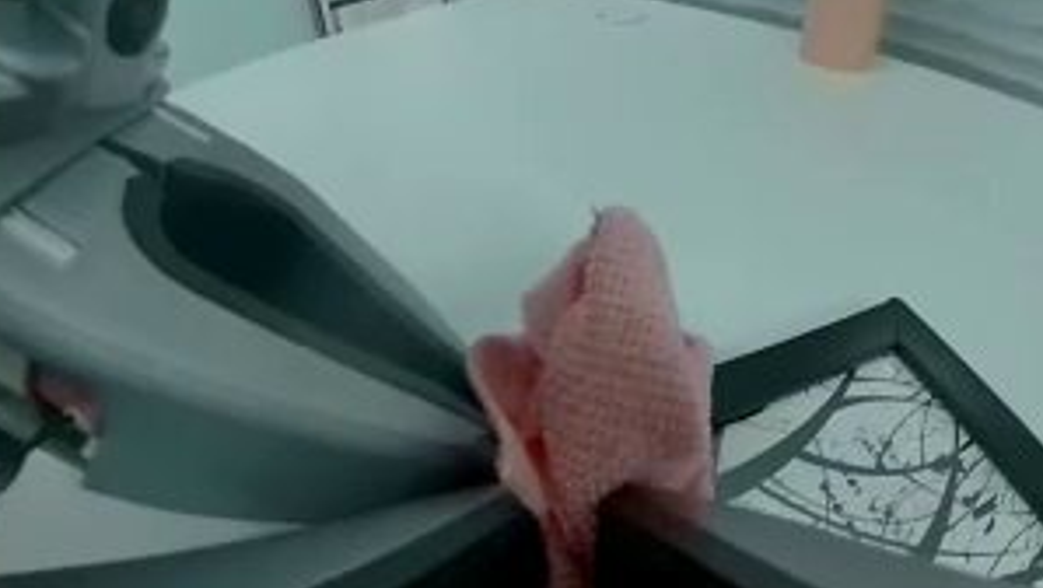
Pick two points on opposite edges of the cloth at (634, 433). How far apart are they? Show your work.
Physical size ≈ 4.4 cm
Edge pixels: (499, 466), (710, 415)
Size in the image = √((710 − 499)² + (466 − 415)²) = 217 px
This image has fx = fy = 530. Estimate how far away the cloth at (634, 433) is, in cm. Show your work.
Depth = focal length × physical size ÷ size in the image = 530 × 4.4 ÷ 217 = 10.7 cm
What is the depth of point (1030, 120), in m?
0.286
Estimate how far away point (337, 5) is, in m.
1.698
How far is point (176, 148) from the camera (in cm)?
10.6
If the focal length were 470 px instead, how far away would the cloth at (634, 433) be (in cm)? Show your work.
Depth = focal length × physical size ÷ size in the image = 470 × 4.4 ÷ 217 = 9.5 cm
